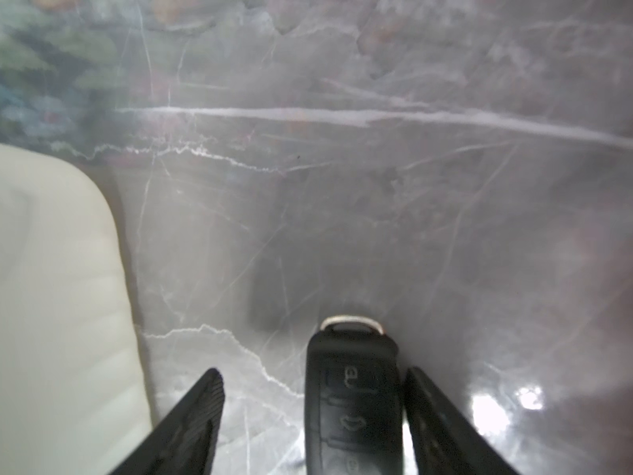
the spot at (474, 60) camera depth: 0.087 m
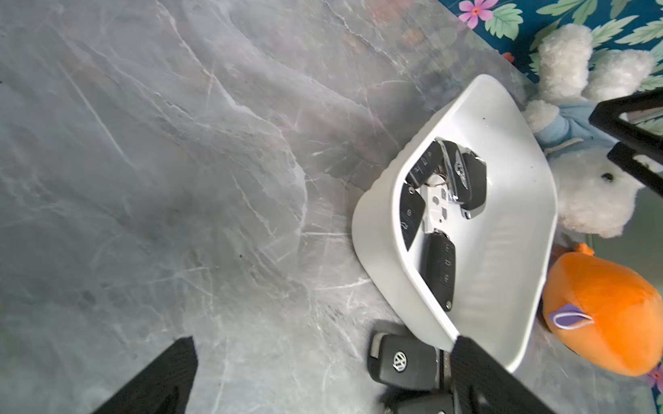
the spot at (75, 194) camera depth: 0.141 m
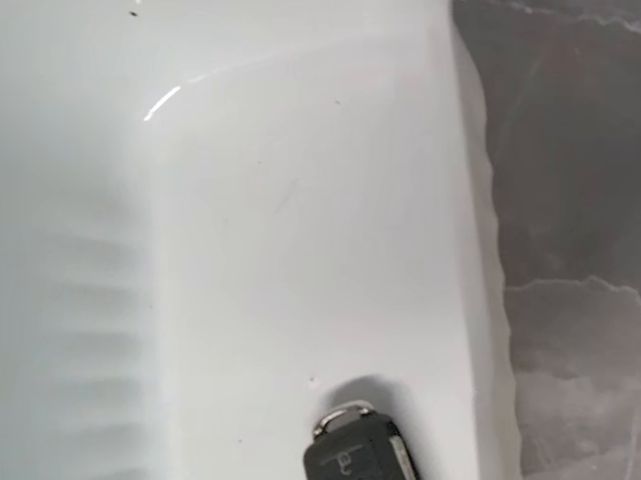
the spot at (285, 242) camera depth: 0.231 m
